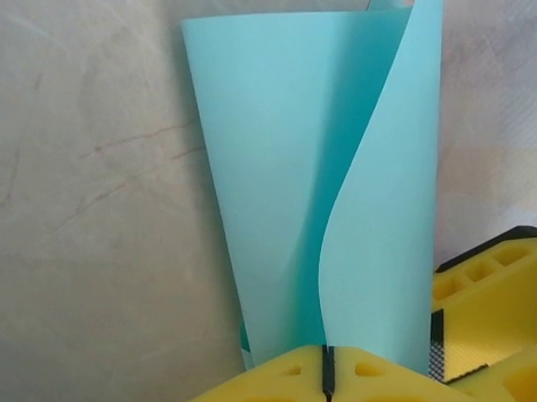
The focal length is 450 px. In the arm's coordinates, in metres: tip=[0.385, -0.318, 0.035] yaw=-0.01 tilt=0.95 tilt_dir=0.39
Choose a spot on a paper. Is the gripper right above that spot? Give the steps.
Paper: pixel (318, 103)
Spot straight below the gripper: (279, 352)
Gap right in the image ≈ -0.001 m
Gap up in the image ≈ 0.054 m
Image right, in the arm's axes = (cos(yaw), sin(yaw)) = (cos(-0.01), sin(-0.01)) = (1.000, -0.010)
Image up, in the arm's axes = (-sin(yaw), cos(yaw)) = (0.010, 1.000)
Move = gap right · image right + gap up · image up = -0.001 · (1.000, -0.010) + 0.054 · (0.010, 1.000) = (0.000, 0.054) m
Goal = tip + move = (0.385, -0.318) + (0.000, 0.054) = (0.385, -0.264) m
Distance to move = √(0.000² + 0.054²) = 0.054 m
Lined up (within 0.02 m)? 0.054 ≥ 0.02, so no
